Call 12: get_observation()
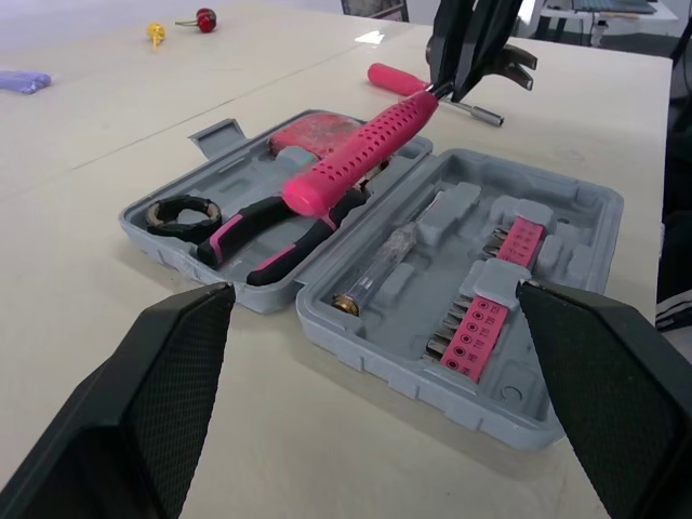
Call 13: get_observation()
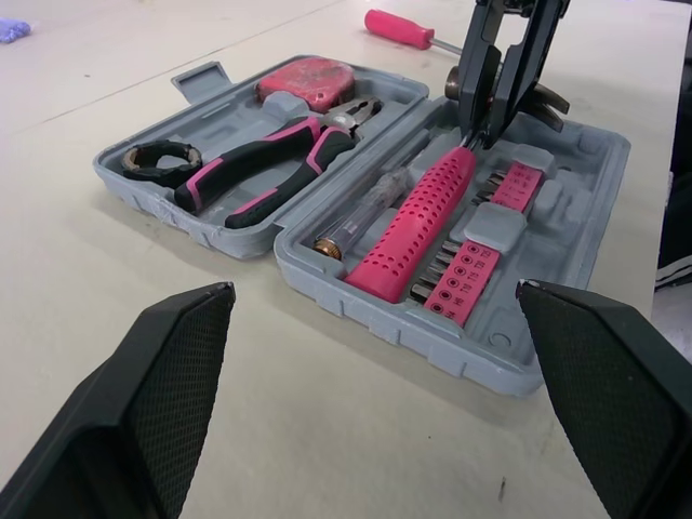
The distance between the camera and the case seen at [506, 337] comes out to 16 centimeters.
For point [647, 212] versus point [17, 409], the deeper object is point [647, 212].
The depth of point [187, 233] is 22 centimeters.
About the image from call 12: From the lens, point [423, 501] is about 14 centimeters away.
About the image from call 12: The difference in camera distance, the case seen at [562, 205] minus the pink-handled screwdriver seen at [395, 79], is -18 centimeters.
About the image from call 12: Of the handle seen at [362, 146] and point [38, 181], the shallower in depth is the handle seen at [362, 146].
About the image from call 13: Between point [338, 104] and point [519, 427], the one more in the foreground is point [519, 427].
